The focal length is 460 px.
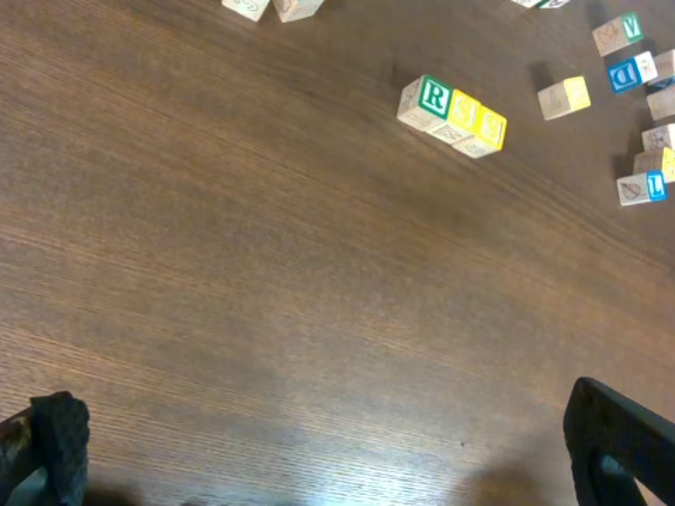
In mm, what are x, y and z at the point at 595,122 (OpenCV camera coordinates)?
(282, -143, 513)

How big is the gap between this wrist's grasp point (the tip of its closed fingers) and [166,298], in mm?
231

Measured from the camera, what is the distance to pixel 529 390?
0.441 meters

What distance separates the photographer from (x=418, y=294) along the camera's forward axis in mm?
391

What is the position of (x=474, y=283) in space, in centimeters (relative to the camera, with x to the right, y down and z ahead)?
(12.3, 2.7, 41.9)

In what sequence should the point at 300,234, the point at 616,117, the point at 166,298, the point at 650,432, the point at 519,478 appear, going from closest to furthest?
the point at 650,432
the point at 166,298
the point at 300,234
the point at 519,478
the point at 616,117

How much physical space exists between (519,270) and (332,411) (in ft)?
0.745

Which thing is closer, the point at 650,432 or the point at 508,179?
the point at 650,432

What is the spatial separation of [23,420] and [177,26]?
0.310 metres

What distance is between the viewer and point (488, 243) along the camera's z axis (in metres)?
0.430

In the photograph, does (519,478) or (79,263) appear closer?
(79,263)

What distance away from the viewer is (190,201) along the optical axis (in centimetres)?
31.0

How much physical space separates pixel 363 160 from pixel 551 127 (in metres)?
0.232

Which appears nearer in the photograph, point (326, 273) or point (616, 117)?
point (326, 273)

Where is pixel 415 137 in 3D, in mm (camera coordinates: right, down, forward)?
(67, -101, 400)

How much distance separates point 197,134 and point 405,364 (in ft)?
0.797

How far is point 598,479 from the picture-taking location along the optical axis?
3.34 inches

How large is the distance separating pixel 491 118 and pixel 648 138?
0.268 metres

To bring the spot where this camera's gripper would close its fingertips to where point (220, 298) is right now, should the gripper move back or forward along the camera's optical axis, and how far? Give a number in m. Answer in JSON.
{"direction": "forward", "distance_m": 0.220}

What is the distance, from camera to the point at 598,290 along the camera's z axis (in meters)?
0.494

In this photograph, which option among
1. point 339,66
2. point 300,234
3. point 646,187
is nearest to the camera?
point 300,234

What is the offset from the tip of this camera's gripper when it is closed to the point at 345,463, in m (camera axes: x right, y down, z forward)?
(0.012, 0.128, 0.256)

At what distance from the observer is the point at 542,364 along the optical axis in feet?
1.477

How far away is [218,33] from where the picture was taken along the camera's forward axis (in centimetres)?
32.7

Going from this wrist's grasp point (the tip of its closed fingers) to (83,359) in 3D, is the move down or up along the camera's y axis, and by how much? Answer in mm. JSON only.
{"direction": "down", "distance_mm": 32}

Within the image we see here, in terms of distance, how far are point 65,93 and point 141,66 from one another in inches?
2.04

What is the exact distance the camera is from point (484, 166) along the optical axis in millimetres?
434
